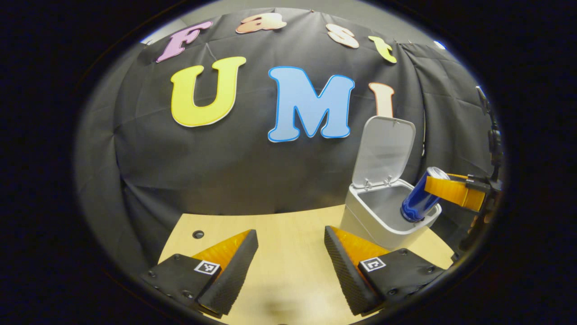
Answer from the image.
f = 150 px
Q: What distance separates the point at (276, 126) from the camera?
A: 508 mm
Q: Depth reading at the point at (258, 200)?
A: 619 mm
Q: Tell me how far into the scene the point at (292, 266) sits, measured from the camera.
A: 384 mm
